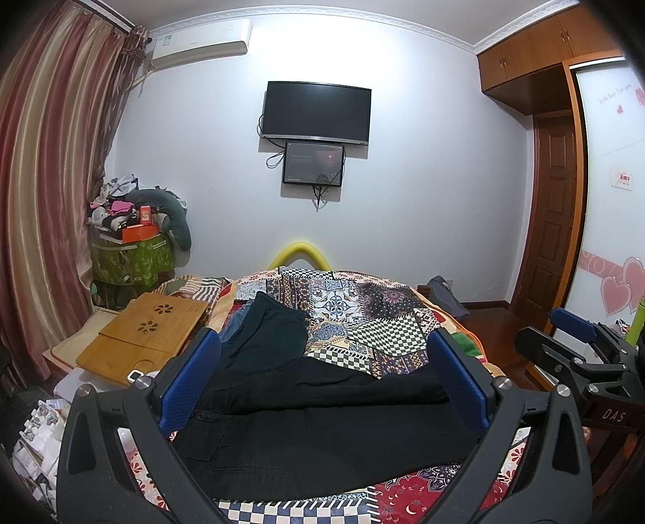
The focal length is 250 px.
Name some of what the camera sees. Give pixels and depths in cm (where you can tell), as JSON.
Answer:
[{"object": "patchwork quilt", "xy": [363, 323]}, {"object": "black pants", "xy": [323, 427], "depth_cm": 32.0}, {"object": "bed", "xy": [403, 298], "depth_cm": 92.2}]

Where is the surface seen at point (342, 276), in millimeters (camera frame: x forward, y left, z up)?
(1094, -83, -74)

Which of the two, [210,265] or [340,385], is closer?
[340,385]

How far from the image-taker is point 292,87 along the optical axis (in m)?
1.383

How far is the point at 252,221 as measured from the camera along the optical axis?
169.6 centimetres

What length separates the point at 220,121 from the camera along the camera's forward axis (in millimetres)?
1466

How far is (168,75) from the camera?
1277mm

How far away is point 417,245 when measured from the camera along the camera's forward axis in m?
1.846

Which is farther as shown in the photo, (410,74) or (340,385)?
(410,74)

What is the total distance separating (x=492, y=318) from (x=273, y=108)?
2524 millimetres

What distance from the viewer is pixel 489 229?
6.071 ft

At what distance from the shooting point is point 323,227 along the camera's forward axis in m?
1.751

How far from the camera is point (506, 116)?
153.9 cm

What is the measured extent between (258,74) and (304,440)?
1988 millimetres

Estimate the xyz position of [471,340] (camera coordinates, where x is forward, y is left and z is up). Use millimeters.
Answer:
(640, -460, -250)

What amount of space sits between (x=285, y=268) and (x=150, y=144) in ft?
5.098

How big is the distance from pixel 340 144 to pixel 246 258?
104.8cm

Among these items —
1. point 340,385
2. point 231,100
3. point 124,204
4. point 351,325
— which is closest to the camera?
point 340,385
